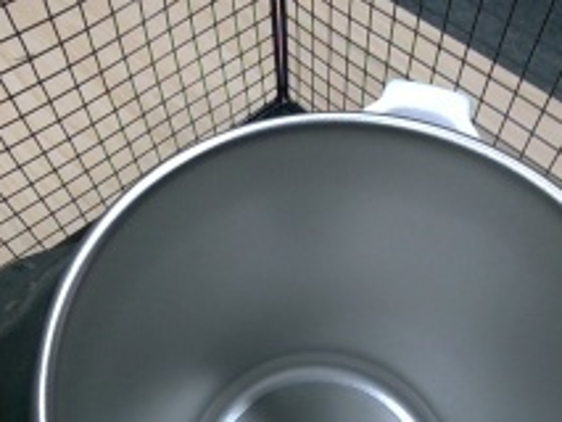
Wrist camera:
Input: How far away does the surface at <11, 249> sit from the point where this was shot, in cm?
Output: approx. 30.9 centimetres
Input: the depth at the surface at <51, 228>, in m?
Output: approx. 0.318 metres
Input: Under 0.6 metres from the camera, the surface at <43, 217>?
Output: yep
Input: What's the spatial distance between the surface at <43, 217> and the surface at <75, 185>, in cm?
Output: approx. 2.7 centimetres
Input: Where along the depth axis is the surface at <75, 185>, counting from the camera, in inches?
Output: approx. 13.1 inches
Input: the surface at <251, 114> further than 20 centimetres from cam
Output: yep
